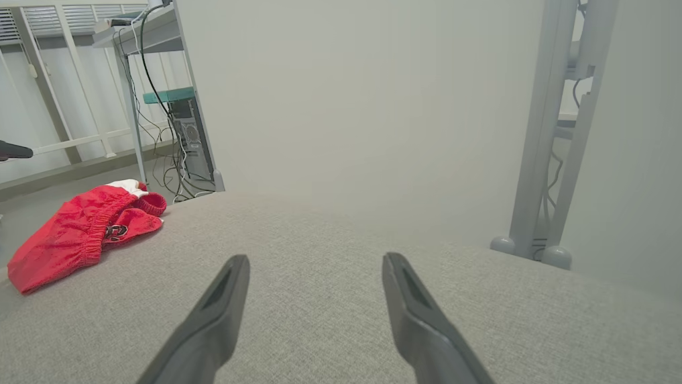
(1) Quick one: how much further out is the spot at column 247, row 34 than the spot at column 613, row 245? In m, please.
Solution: 0.283 m
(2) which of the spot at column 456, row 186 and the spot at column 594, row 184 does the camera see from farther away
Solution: The spot at column 456, row 186
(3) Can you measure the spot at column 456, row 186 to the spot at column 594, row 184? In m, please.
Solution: 0.192 m
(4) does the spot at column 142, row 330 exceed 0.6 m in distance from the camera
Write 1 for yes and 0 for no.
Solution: 0
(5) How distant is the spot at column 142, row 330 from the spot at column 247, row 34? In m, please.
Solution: 0.717 m
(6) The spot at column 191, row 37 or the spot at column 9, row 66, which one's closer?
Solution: The spot at column 191, row 37
